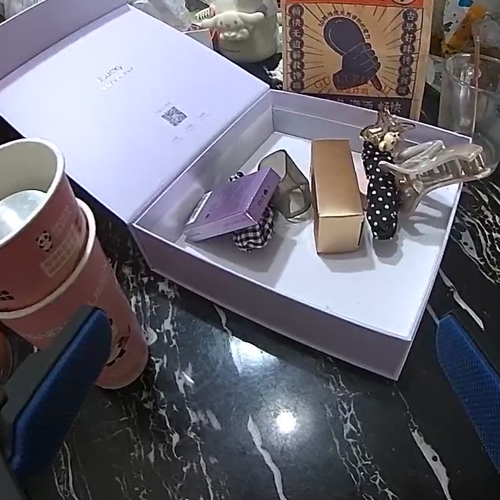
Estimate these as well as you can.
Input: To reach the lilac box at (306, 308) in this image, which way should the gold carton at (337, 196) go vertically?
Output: down
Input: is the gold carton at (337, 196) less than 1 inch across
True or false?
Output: false
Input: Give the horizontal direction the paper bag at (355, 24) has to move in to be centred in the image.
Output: left
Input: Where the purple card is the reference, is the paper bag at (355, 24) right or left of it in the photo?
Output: right
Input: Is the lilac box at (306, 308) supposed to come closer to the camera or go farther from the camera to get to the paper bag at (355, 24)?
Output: farther
